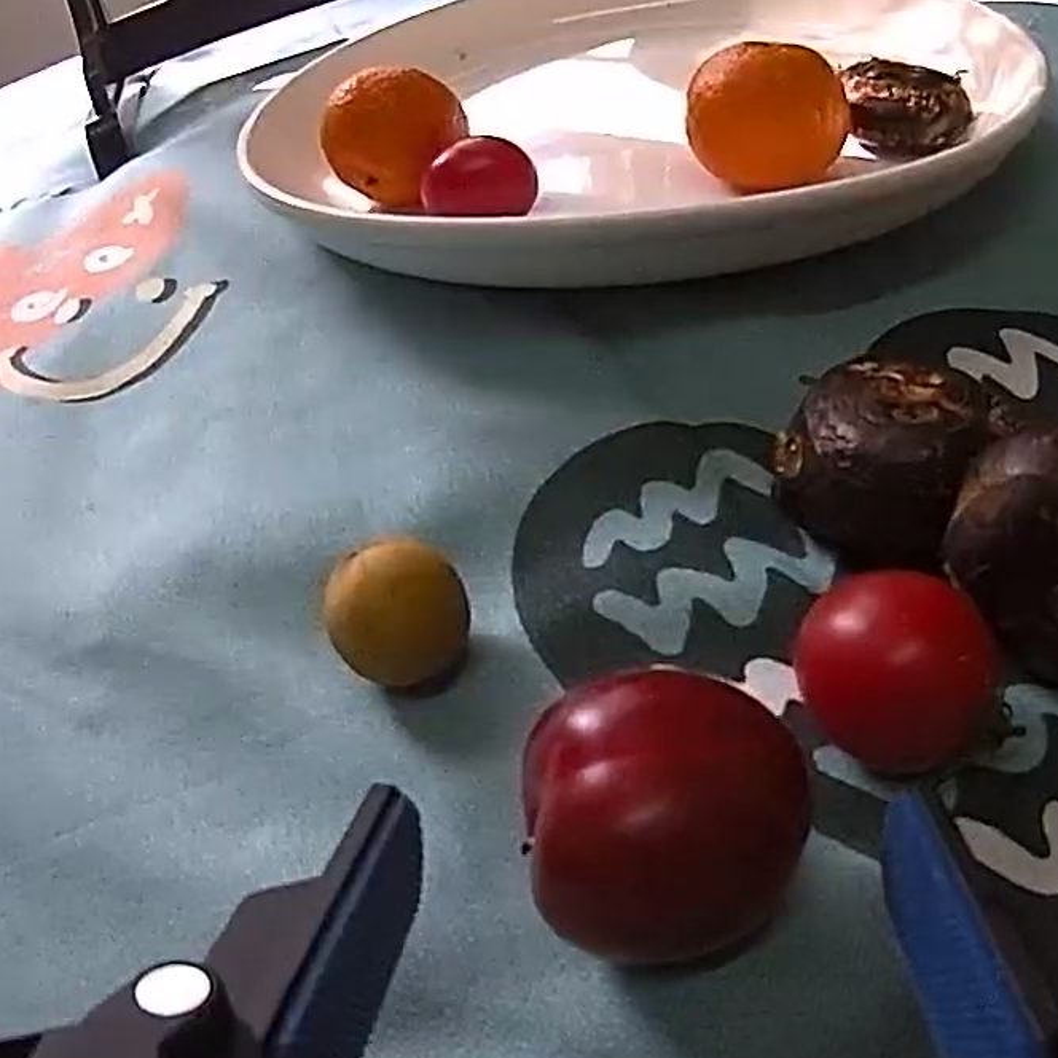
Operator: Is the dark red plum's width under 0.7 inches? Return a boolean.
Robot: False
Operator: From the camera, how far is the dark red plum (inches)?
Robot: 4 inches
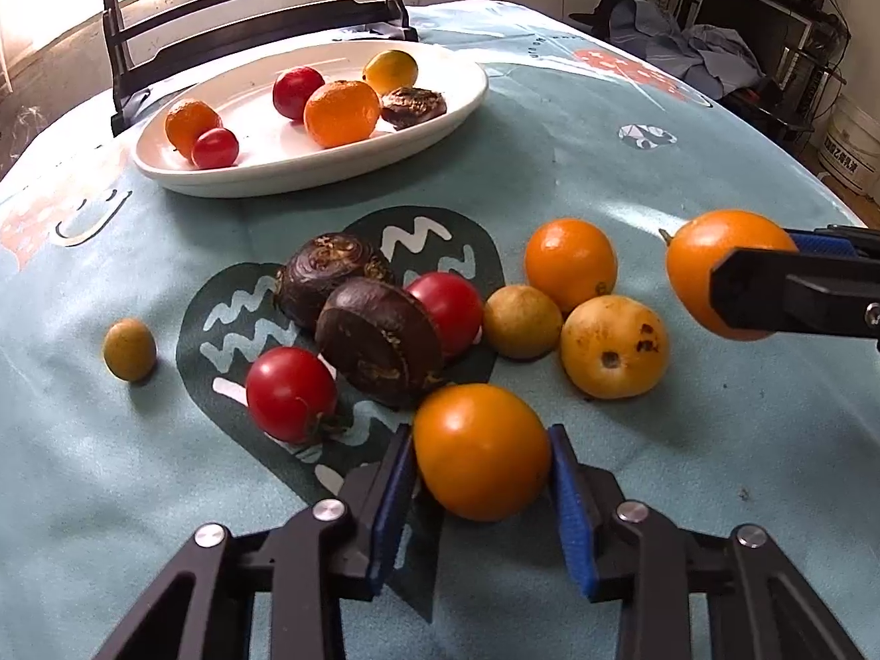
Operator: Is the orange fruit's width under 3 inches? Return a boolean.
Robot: True
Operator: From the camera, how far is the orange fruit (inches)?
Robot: 4 inches
